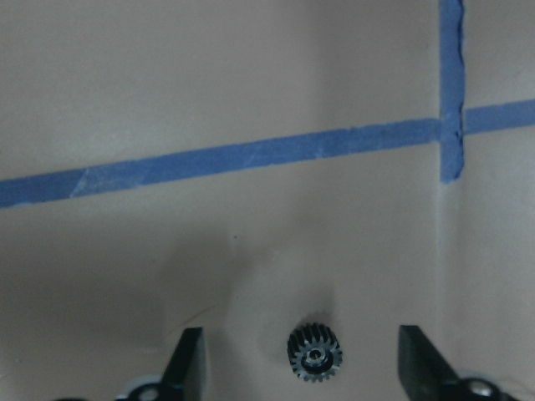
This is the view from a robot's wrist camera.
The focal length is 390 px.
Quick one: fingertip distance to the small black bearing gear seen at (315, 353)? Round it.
1 cm
